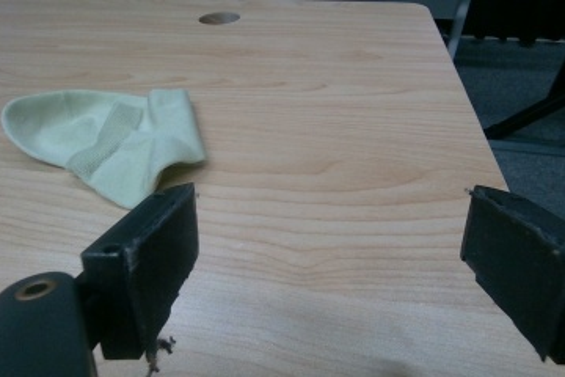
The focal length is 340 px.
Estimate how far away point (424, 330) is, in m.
0.129
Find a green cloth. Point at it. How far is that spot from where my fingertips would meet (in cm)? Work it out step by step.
Where the fingertips would meet: at (323, 208), depth ≈ 11.2 cm
Green cloth: at (110, 135), depth ≈ 22.7 cm
Forward = object depth − fingertip depth = 22.7 − 11.2 = 11.5 cm
Right of the fingertips ≈ -13.3 cm
Down from the fingertips ≈ -4.1 cm
Straight-line distance = √(forward² + right² + down²) = √(11.5² + (-13.3)² + (-4.1)²) = 18.1 cm
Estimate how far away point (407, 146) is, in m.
0.217
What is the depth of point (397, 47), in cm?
33.6
